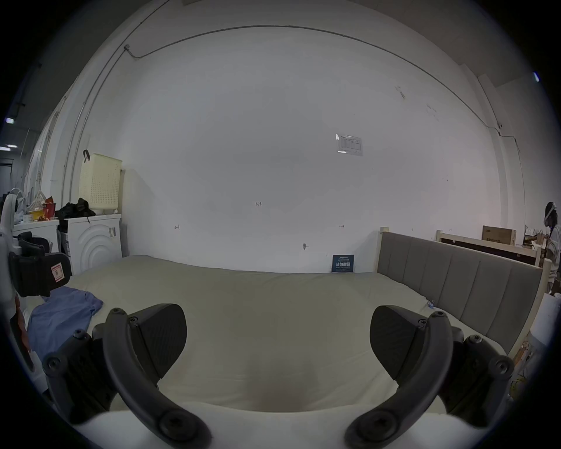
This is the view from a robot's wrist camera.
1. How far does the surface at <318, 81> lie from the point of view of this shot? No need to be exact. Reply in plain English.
The camera is 1.06 metres from the surface at <318, 81>.
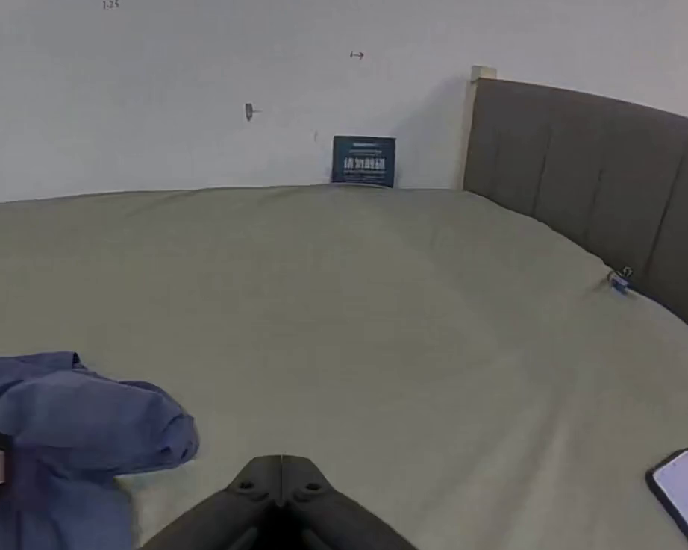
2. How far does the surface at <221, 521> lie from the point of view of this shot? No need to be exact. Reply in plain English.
The camera is 0.07 metres from the surface at <221, 521>.
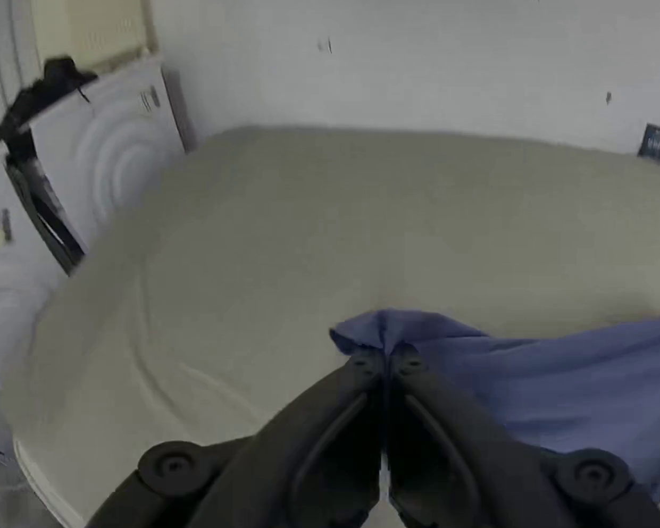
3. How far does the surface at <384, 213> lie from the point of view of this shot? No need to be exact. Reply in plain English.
The camera is 0.57 metres from the surface at <384, 213>.
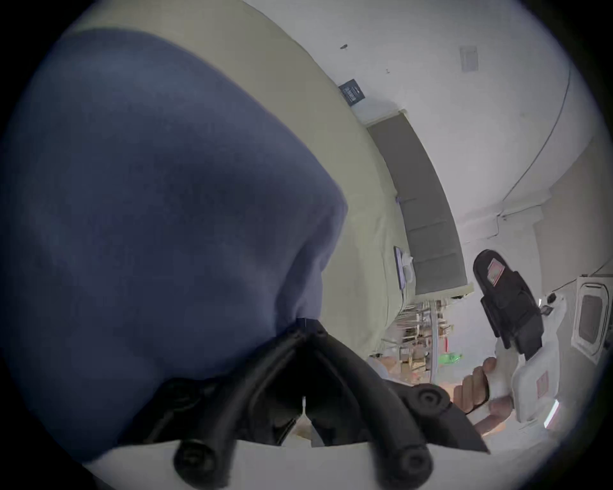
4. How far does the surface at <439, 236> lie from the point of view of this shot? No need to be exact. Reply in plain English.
The camera is 0.74 metres from the surface at <439, 236>.
